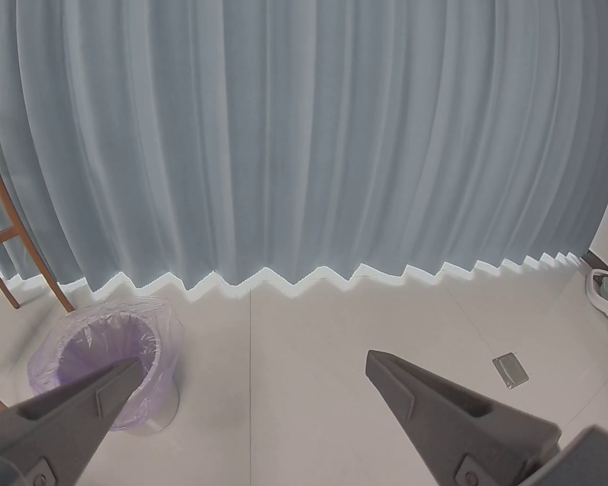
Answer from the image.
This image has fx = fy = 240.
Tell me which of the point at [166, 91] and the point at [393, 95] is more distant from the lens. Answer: point at [393, 95]
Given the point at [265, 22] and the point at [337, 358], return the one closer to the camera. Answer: point at [265, 22]
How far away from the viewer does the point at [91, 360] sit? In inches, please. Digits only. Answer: 14
